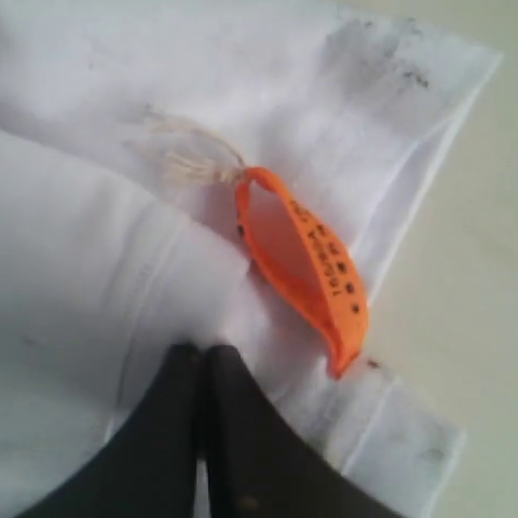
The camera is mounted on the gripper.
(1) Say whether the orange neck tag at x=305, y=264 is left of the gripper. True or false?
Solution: false
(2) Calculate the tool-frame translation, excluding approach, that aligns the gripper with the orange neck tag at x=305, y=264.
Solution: right 2.3 cm and up 2.4 cm
